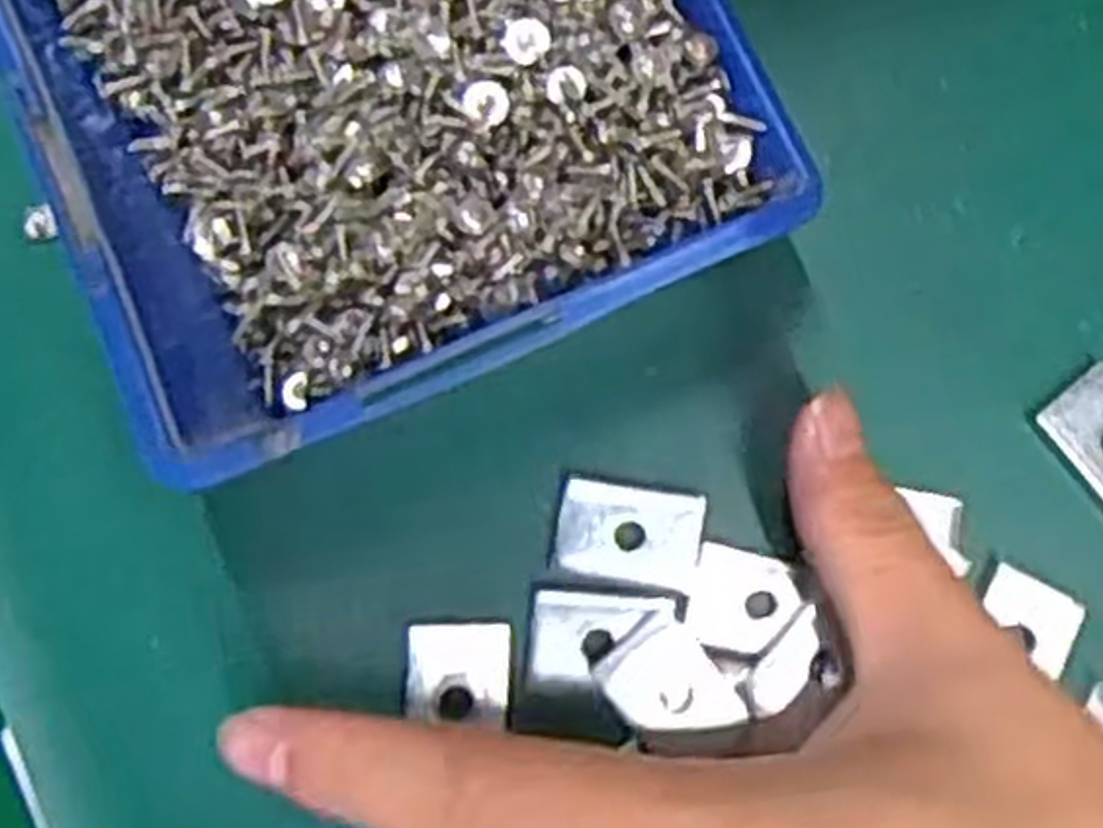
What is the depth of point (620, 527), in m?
0.265
